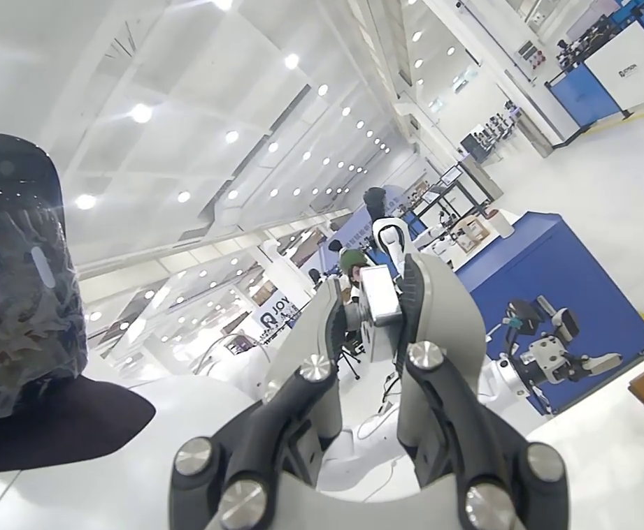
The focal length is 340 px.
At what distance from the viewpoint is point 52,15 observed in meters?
2.729

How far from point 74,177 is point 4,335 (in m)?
4.494

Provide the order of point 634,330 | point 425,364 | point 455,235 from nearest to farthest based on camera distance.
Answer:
1. point 425,364
2. point 634,330
3. point 455,235

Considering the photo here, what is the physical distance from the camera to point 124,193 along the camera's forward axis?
4529mm

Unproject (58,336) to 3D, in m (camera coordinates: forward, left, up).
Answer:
(0.294, 0.222, -0.061)

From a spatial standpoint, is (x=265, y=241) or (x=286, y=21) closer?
(x=286, y=21)

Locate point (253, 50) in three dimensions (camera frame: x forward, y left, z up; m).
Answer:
(4.476, 0.847, 2.784)

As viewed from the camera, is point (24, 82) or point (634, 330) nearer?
point (634, 330)

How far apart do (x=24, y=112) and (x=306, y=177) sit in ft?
14.416

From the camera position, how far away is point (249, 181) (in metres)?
6.268

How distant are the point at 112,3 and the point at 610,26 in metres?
5.257

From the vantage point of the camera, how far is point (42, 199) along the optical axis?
300 mm

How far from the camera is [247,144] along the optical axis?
5602 mm

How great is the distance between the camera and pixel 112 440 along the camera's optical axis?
0.273 m

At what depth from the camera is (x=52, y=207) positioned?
308 millimetres

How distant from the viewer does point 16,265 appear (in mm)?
269

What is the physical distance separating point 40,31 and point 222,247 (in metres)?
3.944

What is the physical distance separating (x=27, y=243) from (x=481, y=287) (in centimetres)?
150.9

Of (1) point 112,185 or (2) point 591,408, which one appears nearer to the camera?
(2) point 591,408

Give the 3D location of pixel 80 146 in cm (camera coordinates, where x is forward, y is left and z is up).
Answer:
(370.6, 250.7, 124.7)

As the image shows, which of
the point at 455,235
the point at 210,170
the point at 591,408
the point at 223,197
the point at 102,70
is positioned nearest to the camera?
the point at 591,408

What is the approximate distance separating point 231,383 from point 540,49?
6.403 meters

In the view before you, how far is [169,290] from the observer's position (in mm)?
5698
